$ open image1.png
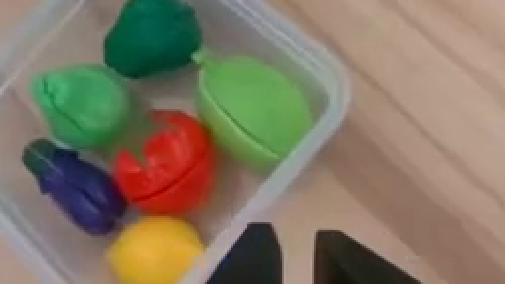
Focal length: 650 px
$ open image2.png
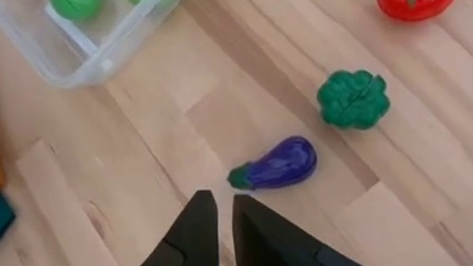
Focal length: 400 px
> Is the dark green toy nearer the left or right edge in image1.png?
left
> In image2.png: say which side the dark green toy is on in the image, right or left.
right
